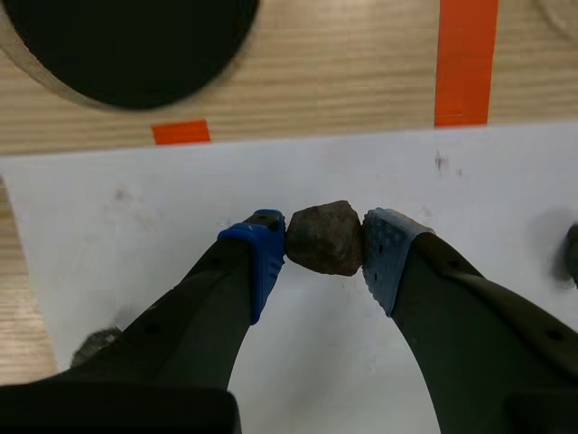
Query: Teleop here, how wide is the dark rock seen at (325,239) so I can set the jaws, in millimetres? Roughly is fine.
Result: About 29 mm across.
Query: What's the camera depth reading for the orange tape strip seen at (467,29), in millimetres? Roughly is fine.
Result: About 120 mm from the camera.
